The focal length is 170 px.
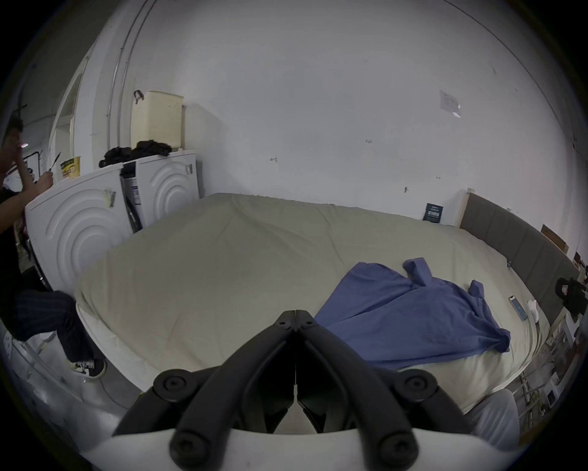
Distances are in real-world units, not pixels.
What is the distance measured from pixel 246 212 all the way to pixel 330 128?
77.7 centimetres

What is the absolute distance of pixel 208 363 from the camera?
0.754 feet

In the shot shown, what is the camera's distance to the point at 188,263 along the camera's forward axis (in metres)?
0.464

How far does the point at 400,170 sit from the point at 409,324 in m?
1.094

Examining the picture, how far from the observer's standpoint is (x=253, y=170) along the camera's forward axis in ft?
3.947

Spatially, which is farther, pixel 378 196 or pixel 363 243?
pixel 378 196

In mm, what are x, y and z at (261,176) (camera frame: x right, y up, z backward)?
(-241, 437, -1216)

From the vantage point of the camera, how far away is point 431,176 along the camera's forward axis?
0.983 metres

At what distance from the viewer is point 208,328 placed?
294mm

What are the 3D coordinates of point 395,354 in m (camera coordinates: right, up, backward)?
(0.193, -0.225, -0.243)

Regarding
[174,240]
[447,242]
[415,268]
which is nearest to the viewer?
[415,268]

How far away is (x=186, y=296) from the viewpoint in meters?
0.354

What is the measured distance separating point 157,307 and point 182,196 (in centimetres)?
95.9

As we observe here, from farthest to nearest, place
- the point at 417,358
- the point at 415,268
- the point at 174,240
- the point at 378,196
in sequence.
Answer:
1. the point at 378,196
2. the point at 174,240
3. the point at 415,268
4. the point at 417,358

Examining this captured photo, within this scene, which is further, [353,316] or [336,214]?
[336,214]

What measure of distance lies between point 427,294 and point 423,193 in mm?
1027

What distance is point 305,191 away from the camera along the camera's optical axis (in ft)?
3.981

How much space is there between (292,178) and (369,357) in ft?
3.738

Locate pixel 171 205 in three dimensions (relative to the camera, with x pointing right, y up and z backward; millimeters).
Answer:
(-790, 195, -926)

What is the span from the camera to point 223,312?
13.25 inches

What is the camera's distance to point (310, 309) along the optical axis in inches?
14.39

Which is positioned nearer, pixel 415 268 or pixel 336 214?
pixel 415 268

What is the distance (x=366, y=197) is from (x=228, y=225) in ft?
3.087
